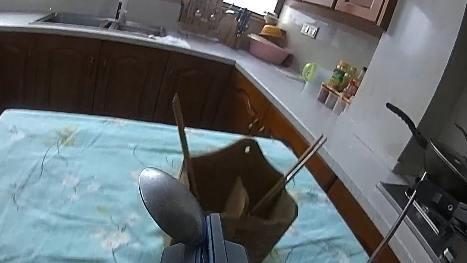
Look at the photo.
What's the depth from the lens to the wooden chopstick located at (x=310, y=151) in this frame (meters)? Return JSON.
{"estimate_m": 0.346}
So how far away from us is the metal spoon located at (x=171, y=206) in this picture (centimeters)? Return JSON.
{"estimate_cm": 9.4}
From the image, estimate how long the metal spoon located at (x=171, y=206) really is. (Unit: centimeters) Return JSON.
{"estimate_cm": 3.6}
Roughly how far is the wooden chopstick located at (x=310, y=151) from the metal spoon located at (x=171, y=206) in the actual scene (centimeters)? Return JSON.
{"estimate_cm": 29.9}
